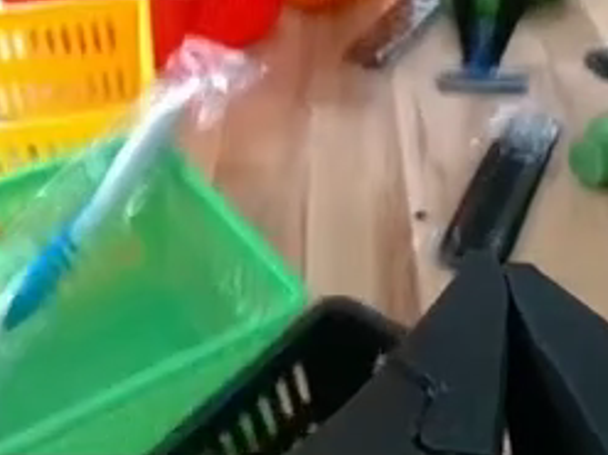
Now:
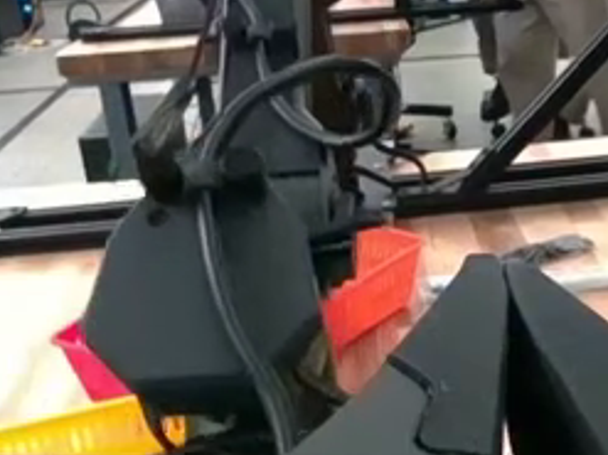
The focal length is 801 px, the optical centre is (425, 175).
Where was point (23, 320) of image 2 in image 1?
out of view
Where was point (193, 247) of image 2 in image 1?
moved
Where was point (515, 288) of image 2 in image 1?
on the gripper
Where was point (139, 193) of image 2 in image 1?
out of view
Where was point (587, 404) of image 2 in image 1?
on the gripper
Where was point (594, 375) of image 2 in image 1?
on the gripper
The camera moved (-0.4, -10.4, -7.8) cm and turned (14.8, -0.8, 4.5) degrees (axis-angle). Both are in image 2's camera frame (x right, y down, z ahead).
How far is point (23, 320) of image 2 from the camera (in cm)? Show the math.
Match in image 1: out of view, so can't triangulate
Depth ~ 70.5 cm
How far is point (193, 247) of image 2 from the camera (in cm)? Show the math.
Match in image 1: it moved, so can't triangulate
Depth ~ 24.5 cm
